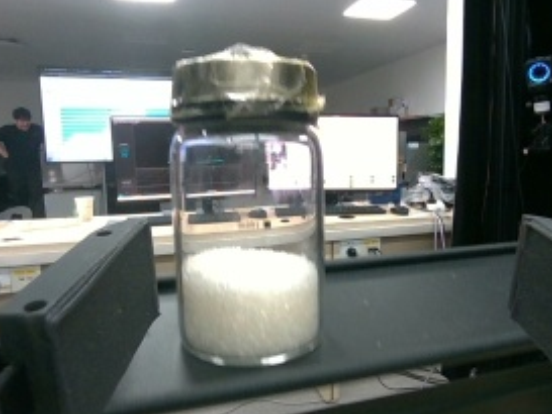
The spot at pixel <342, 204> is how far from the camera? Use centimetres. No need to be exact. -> 200 cm.
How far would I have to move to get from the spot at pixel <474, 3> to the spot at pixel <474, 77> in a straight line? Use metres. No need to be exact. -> 0.21 m.
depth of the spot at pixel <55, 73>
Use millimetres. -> 3208 mm.
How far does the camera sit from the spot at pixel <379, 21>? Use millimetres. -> 3904 mm.
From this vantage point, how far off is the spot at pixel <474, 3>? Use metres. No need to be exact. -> 1.23 m.
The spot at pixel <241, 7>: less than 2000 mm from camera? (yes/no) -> No.
